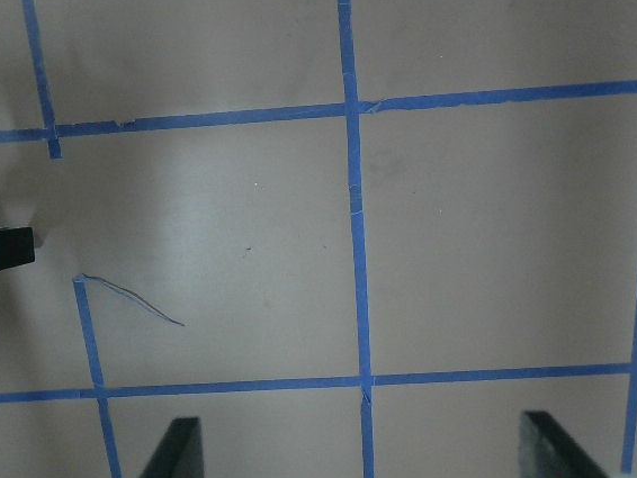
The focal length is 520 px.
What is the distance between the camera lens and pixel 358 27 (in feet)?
1.306

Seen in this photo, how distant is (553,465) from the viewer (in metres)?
0.124

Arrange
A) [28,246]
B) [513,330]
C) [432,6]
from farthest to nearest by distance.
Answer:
[513,330] > [28,246] > [432,6]

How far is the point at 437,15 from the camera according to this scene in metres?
0.394

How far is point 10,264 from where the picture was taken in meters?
0.394

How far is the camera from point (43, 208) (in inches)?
17.44

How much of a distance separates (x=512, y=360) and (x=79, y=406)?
40.0 centimetres

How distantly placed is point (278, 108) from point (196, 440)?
319mm

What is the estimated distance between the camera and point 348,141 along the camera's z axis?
42.0 cm

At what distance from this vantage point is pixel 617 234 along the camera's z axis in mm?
431

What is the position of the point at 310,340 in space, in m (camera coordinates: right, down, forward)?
(-0.007, 0.090, 0.465)

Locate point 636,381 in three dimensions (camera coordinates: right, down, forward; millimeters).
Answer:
(283, 127, 464)

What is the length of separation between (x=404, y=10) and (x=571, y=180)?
0.189 meters

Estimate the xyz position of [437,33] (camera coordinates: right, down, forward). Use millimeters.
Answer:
(90, -157, 397)

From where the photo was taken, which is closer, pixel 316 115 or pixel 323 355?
pixel 316 115

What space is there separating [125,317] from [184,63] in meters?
0.225

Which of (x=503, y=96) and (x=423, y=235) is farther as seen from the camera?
(x=423, y=235)

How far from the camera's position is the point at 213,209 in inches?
17.26

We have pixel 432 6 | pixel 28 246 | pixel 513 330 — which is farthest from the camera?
pixel 513 330

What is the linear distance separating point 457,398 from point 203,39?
37.5 centimetres

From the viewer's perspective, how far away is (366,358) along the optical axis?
46.8cm

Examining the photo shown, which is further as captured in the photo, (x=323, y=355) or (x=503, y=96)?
(x=323, y=355)

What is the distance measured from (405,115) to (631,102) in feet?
0.574
